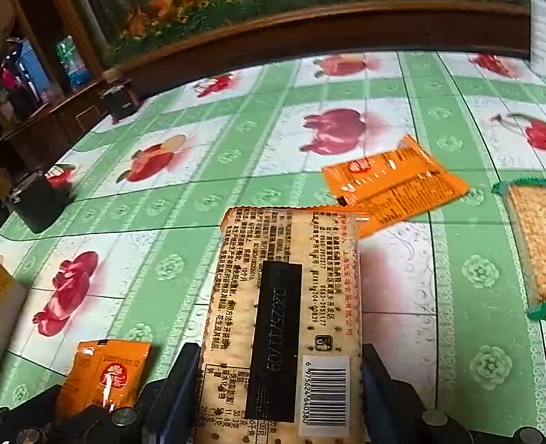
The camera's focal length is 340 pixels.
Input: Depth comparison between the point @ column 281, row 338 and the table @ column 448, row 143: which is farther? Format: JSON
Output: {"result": "table"}
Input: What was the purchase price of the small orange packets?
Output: The price of the orange packets cannot be determined from the photo.
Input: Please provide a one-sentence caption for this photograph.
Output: A gripper holds a packaged item above a table with a green and white fruit-patterned covering, on which other packets lie.
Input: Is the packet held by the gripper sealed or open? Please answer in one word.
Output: Sealed
